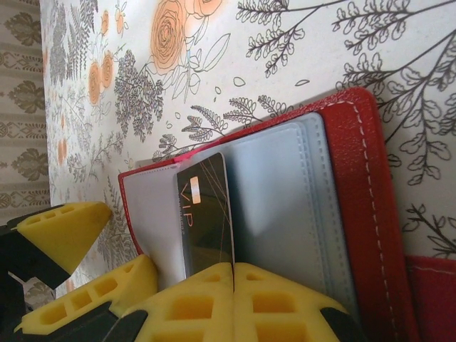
the black VIP credit card distance (gripper tips) (mm) = 37
the red card holder at <349, 113> distance (gripper tips) (mm) = 62
